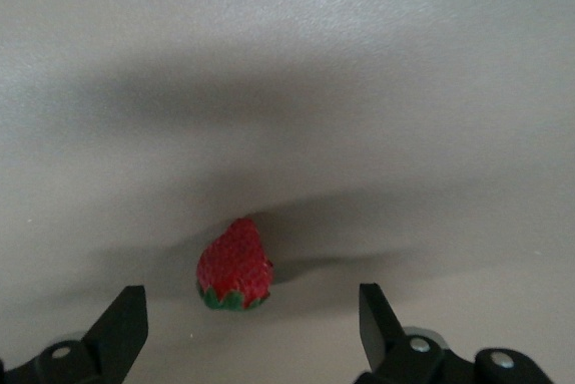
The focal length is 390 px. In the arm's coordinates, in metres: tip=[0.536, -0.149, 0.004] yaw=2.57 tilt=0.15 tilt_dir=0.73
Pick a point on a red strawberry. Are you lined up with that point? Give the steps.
Red strawberry: pixel (234, 275)
Spot straight below the gripper: (253, 295)
Offset right in the picture ≈ -0.007 m
Offset up in the picture ≈ 0.011 m
Picture right, in the arm's axes = (cos(yaw), sin(yaw)) = (cos(2.57), sin(2.57)) = (-0.841, 0.541)
Picture up, in the arm's axes = (-sin(yaw), cos(yaw)) = (-0.541, -0.841)
Move = offset right · picture right + offset up · picture up = -0.007 · (-0.841, 0.541) + 0.011 · (-0.541, -0.841) = (0.000, -0.013) m
New position = tip + move = (0.536, -0.149) + (0.000, -0.013) = (0.536, -0.162) m
Length of the move = √(0.000² + (-0.013)²) = 0.013 m
Lined up (within 0.02 m)? 0.013 < 0.02, so yes
